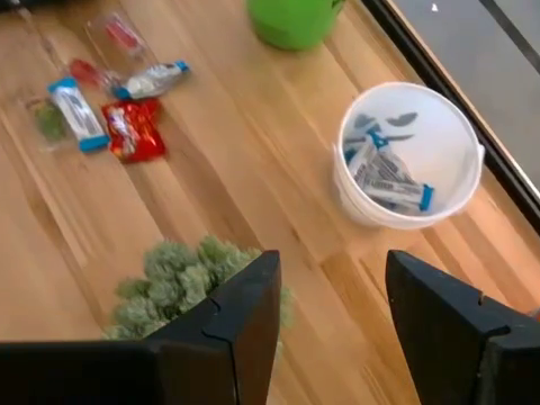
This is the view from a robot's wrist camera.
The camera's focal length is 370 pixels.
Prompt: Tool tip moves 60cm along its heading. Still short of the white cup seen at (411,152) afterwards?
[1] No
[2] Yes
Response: [1]

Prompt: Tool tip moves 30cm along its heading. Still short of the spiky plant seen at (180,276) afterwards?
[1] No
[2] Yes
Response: [1]

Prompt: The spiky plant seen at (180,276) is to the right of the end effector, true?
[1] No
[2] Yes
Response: [1]

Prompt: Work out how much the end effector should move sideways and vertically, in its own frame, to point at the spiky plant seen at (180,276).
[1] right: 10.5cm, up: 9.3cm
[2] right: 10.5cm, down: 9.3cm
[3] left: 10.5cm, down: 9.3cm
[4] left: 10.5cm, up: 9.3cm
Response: [3]

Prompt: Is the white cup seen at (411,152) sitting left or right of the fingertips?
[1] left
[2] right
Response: [2]

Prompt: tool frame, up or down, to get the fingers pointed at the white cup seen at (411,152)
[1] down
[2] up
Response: [1]

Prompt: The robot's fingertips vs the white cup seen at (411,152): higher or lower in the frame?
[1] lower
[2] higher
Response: [1]

